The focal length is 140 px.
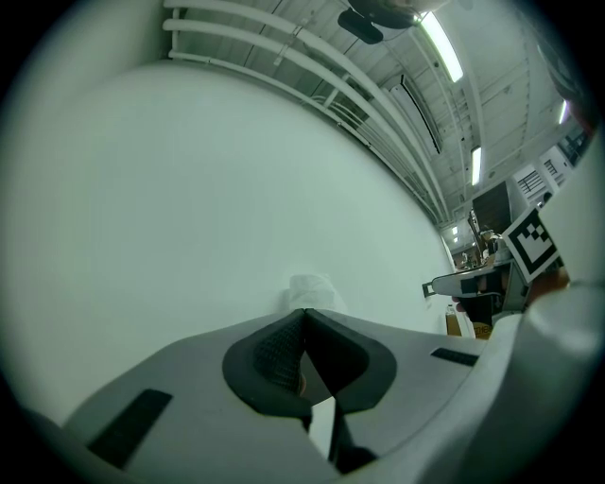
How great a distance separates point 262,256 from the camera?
12.05 inches

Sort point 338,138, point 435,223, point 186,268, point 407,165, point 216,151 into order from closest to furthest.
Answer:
point 186,268 → point 216,151 → point 338,138 → point 407,165 → point 435,223

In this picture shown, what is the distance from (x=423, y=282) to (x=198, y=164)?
1.467 meters

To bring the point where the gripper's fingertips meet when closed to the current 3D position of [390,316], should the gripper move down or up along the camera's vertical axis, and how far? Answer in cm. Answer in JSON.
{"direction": "down", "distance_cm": 25.6}

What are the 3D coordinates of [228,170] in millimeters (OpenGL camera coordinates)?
(-203, 192, -341)

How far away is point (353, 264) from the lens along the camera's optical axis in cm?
46.5

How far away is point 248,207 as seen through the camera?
0.334 metres

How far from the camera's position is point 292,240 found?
36.8cm

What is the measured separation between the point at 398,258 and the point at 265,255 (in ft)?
2.490

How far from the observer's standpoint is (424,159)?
145.7 centimetres

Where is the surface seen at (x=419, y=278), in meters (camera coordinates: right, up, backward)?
(0.854, -0.277, -0.861)

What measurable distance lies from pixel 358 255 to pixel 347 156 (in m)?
0.792

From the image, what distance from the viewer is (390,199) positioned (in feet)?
3.626

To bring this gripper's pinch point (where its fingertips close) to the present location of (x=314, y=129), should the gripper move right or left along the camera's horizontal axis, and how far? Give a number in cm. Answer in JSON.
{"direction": "right", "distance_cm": 6.9}

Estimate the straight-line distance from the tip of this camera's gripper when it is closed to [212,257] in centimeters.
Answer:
23.0

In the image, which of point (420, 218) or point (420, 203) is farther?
point (420, 203)

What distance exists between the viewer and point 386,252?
0.651 m

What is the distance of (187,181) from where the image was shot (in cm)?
26.7

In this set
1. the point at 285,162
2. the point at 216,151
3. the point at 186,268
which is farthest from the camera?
the point at 285,162

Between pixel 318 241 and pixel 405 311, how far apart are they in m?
0.596

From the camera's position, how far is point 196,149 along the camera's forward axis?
1.004ft

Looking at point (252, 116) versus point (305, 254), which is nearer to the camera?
point (305, 254)

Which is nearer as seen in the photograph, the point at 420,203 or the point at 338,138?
the point at 338,138

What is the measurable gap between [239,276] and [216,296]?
0.191 ft

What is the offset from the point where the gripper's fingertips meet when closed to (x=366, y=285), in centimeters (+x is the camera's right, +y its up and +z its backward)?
(21.5, -10.2, -35.6)

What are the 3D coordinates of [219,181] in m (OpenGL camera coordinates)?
(-0.209, 0.149, -0.316)

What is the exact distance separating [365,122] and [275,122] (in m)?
1.181
